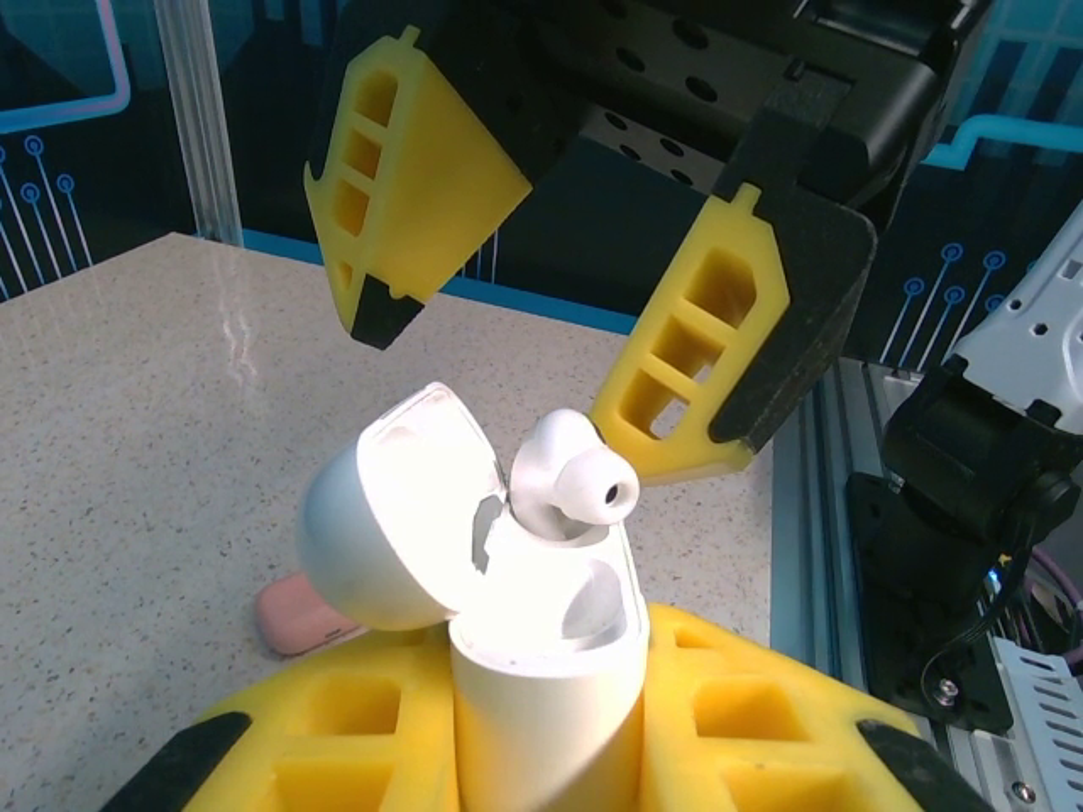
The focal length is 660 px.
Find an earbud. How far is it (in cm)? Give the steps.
Location: (572, 486)
Edges: (522, 523), (606, 447)
Size in pixels = √((606 - 522)² + (523 - 447)²) = 113 px
True size ≈ 1.4 cm
Distance = focal length × true size / size in pixels = 660 × 1.4 / 113 = 8.2 cm
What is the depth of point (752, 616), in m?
0.391
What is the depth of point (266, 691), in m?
0.067
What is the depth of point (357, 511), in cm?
6.1
